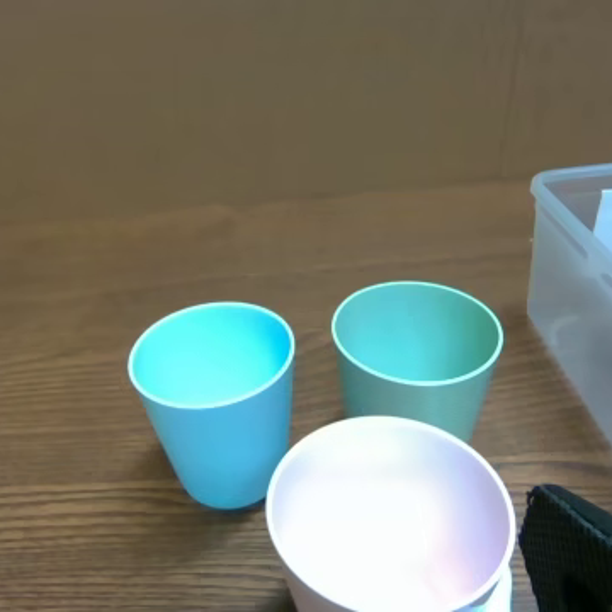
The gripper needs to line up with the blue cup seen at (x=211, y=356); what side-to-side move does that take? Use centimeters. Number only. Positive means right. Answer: -2.4
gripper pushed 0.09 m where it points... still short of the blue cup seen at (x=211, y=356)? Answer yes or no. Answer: yes
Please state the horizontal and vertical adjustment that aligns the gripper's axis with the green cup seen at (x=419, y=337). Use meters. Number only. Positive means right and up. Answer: [+0.086, -0.071]
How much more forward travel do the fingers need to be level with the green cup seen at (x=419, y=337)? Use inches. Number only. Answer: 7.3
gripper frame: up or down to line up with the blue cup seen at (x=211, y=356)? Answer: down
